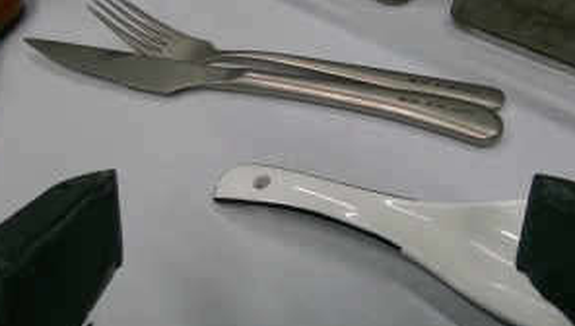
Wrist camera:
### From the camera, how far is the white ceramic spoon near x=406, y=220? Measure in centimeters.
roughly 13.4 centimeters

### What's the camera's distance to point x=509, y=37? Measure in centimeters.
roughly 18.6 centimeters

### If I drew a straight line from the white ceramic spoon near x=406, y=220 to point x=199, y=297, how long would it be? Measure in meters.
roughly 0.069 meters

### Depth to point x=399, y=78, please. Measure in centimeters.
roughly 17.9 centimeters

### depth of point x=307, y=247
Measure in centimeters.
roughly 13.8 centimeters

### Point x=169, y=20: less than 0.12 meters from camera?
no

